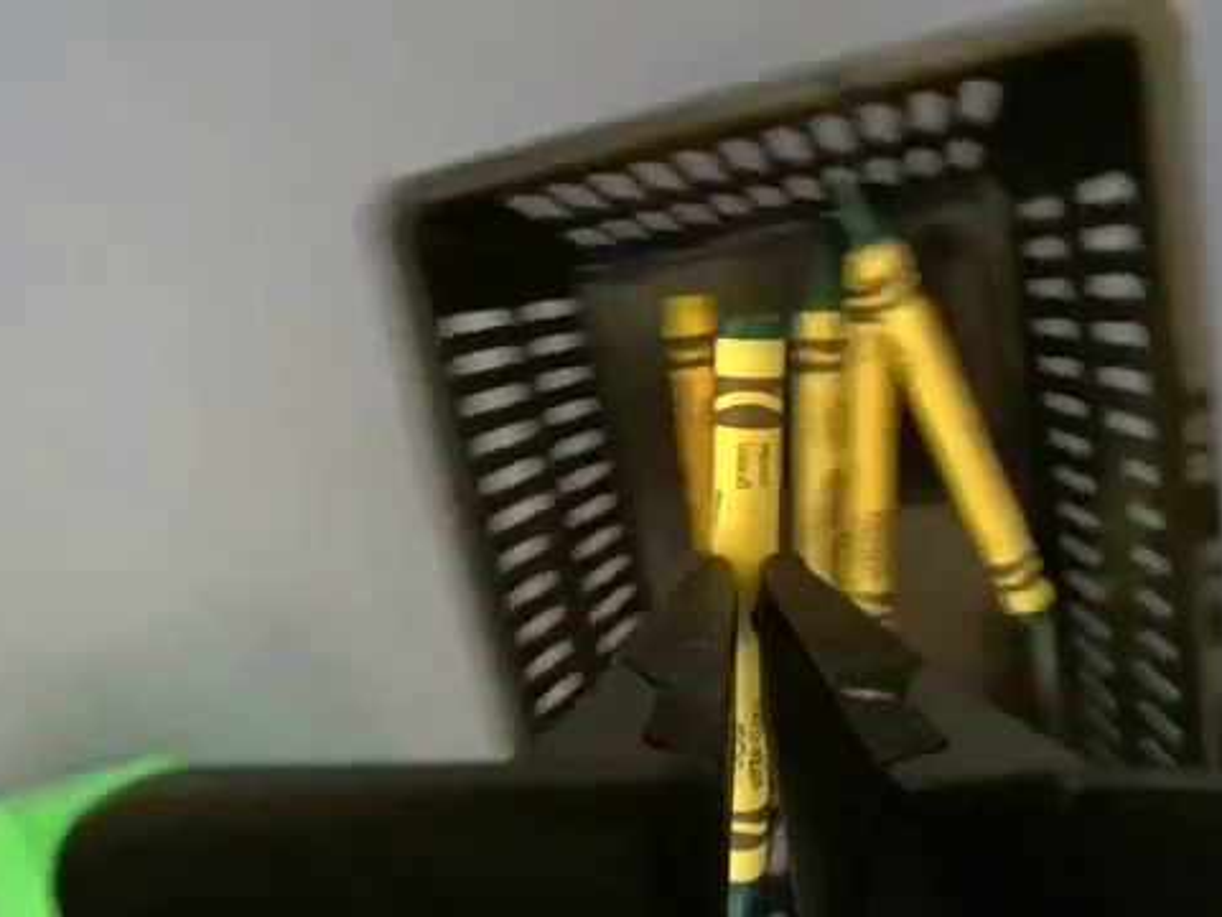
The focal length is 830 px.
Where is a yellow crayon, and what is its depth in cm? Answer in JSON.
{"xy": [691, 309], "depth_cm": 16.3}
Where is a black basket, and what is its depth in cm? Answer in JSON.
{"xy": [1001, 126], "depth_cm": 12.9}
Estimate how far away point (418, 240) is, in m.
0.129
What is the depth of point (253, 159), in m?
0.192
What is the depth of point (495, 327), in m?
0.148
